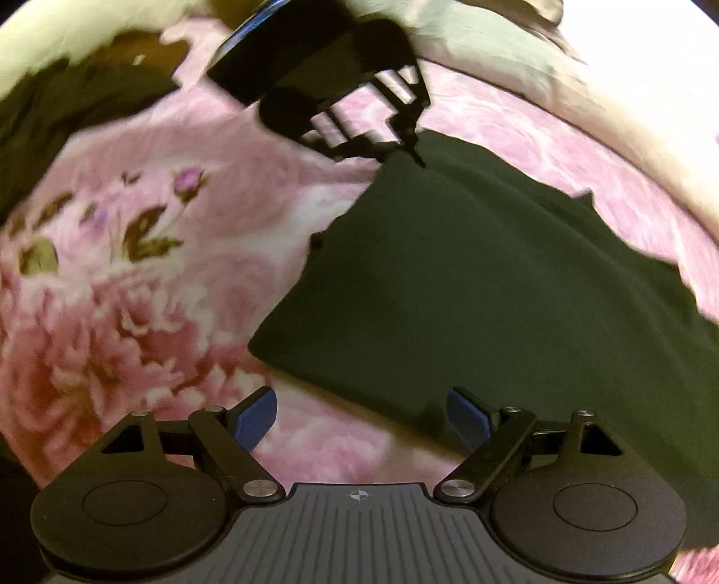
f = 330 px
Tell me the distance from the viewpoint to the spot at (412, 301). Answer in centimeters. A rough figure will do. 19 centimeters
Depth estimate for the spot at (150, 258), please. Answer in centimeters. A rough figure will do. 19 centimeters
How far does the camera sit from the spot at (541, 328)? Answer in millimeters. 202 millimeters
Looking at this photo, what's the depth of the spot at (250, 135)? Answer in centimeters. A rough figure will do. 26 centimeters
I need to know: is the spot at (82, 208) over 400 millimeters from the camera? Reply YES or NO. NO
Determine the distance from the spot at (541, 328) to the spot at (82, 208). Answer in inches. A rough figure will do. 15 inches
